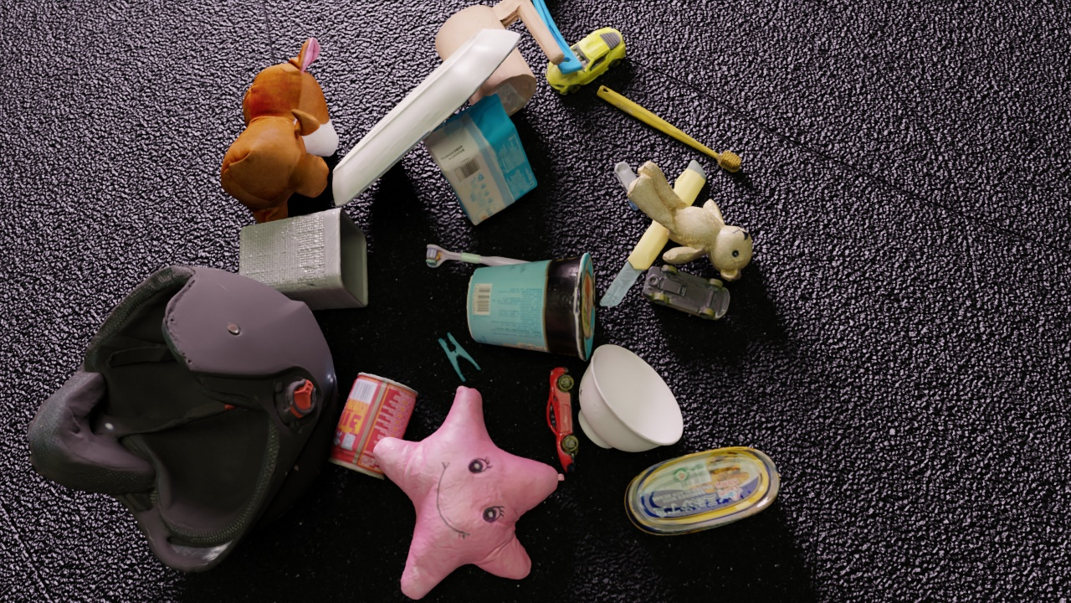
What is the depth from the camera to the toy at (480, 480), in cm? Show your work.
Edge pixels: (461, 386), (499, 577)
Actual span across the view ~ 19.0 cm
Span in the image = sqrt((499 - 461)**2 + (577 - 386)**2) = 195 px
Focal length ~ 770 px
Distance = focal length * actual span / span in the image = 770 * 19.0 / 195 = 75.0 cm
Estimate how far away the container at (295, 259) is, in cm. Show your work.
Edge pixels: (239, 259), (367, 259)
Actual span across the view ~ 13.8 cm
Span in the image = 367 - 239 = 128 px
Distance = focal length * actual span / span in the image = 770 * 13.8 / 128 = 83.0 cm
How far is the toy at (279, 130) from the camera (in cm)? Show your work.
Edge pixels: (317, 41), (257, 222)
Actual span across the view ~ 21.4 cm
Span in the image = sqrt((317 - 257)**2 + (222 - 41)**2) = 191 px
Distance = focal length * actual span / span in the image = 770 * 21.4 / 191 = 86.3 cm
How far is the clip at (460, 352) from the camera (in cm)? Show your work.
Edge pixels: (438, 338), (466, 380)
Actual span across the view ~ 5.3 cm
Span in the image = sqrt((466 - 438)**2 + (380 - 338)**2) = 50 px
Distance = focal length * actual span / span in the image = 770 * 5.3 / 50 = 81.6 cm
